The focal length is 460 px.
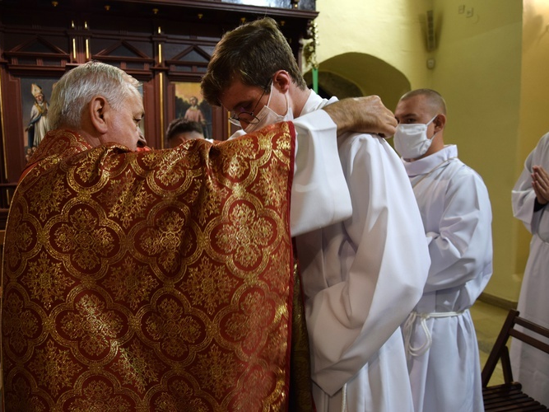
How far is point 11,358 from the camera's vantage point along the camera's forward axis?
126 centimetres

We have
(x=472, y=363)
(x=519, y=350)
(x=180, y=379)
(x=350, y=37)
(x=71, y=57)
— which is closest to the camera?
(x=180, y=379)

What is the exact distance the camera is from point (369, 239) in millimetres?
1244

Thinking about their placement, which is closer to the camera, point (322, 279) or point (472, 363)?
point (322, 279)

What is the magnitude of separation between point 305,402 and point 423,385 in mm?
1286

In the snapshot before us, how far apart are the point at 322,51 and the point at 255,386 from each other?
6656 millimetres

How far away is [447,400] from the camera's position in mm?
2442

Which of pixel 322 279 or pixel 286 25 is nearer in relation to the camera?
pixel 322 279

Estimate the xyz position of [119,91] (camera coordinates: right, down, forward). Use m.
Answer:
(-0.54, -0.40, 1.59)

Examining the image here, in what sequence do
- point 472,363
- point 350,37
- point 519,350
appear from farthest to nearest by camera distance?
1. point 350,37
2. point 519,350
3. point 472,363

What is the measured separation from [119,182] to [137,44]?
4.97 m

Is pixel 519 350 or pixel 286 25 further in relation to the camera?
pixel 286 25

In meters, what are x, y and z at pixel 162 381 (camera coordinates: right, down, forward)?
(-0.30, 0.47, 1.22)

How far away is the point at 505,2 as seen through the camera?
615 cm

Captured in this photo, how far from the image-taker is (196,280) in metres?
1.18

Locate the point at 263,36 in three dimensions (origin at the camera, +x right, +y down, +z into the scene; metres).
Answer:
(-0.03, -0.54, 1.46)

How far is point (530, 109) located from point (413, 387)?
5.03 meters

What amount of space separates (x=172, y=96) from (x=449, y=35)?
4474 mm

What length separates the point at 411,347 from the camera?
8.17ft

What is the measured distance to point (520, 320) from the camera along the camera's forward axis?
2.57m

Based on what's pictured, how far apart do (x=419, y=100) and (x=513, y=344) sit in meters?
2.20

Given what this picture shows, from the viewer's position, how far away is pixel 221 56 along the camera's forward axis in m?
1.49

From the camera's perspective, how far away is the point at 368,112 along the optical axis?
4.48ft
